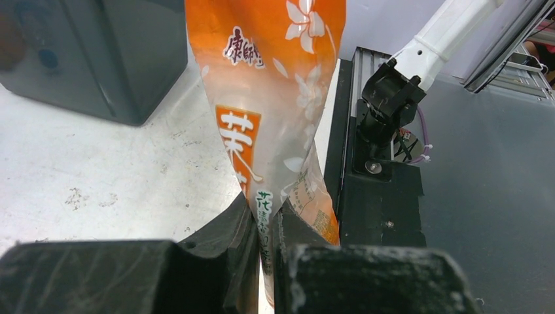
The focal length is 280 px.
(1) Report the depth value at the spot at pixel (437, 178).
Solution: About 51.2 cm.
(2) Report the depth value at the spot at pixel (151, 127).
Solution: About 50.0 cm.
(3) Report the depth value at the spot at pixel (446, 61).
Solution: About 40.1 cm.
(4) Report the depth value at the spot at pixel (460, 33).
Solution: About 37.8 cm.
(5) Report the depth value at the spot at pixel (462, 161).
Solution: About 54.9 cm.
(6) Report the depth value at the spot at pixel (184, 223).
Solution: About 40.3 cm.
